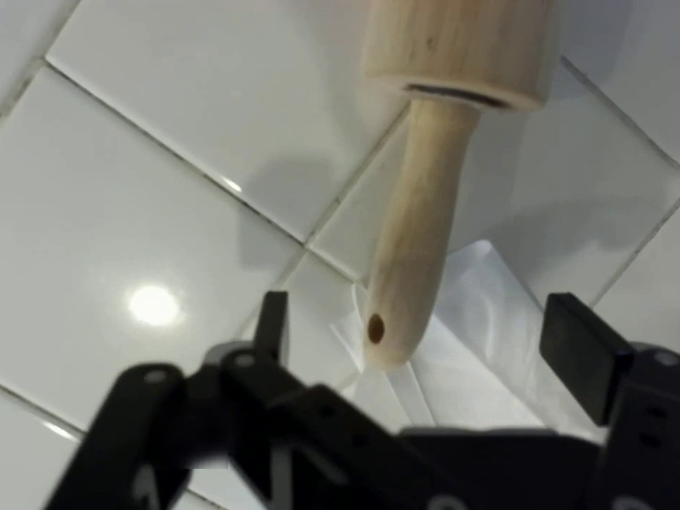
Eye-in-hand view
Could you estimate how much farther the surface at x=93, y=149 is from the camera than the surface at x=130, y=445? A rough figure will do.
9 centimetres
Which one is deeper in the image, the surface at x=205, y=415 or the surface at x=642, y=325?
the surface at x=642, y=325
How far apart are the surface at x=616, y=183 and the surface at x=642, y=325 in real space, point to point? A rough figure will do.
6 centimetres
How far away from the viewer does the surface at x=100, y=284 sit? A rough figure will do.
19 centimetres
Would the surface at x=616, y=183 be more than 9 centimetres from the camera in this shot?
yes
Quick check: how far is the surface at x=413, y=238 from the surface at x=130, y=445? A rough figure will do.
11 centimetres
